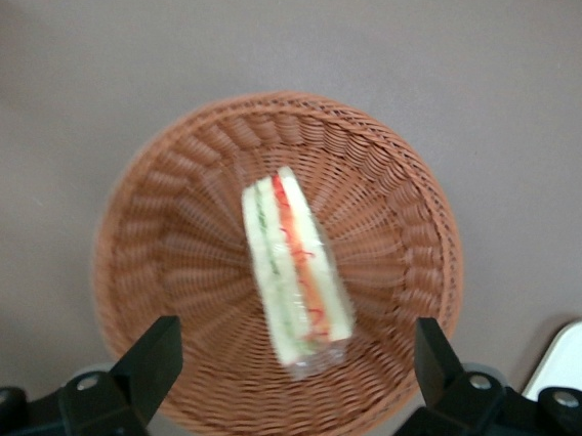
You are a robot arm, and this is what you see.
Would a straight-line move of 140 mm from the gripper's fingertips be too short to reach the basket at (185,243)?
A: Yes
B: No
A
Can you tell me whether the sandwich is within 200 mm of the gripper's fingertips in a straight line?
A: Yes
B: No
A
